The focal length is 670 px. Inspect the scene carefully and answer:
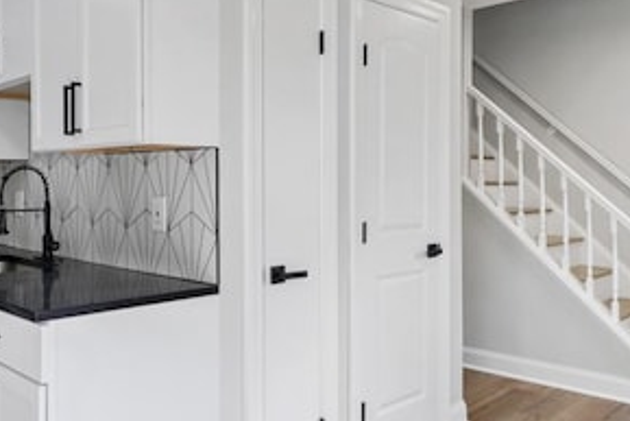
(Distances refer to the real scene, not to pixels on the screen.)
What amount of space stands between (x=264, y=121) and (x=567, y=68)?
3334 millimetres

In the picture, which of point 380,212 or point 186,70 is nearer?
point 186,70

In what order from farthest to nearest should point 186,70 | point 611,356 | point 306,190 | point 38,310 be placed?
1. point 611,356
2. point 306,190
3. point 186,70
4. point 38,310

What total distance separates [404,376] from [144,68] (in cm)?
179

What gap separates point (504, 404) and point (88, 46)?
289 cm

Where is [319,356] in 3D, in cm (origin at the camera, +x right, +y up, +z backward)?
(1, -55, -252)

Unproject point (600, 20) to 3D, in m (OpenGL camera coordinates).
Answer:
(1.96, 1.31, -4.76)

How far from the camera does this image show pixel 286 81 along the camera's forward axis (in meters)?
2.38

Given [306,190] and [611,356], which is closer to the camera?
[306,190]

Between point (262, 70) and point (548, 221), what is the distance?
315cm

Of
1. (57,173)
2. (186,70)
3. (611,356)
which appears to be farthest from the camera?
(611,356)

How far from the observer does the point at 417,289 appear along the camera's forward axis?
3.07m

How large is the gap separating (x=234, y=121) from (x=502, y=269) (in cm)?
265

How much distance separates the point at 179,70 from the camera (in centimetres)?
204

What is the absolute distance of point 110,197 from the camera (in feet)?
8.87

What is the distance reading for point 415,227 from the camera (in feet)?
9.98

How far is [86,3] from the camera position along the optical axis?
2.17m

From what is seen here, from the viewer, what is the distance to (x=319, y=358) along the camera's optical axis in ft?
8.26

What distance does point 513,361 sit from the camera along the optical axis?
14.0 feet

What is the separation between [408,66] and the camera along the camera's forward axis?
117 inches

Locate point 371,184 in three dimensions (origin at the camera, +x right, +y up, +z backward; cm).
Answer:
(23, 11, -279)

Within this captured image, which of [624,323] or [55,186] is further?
[624,323]

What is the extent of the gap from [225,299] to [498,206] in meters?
2.54
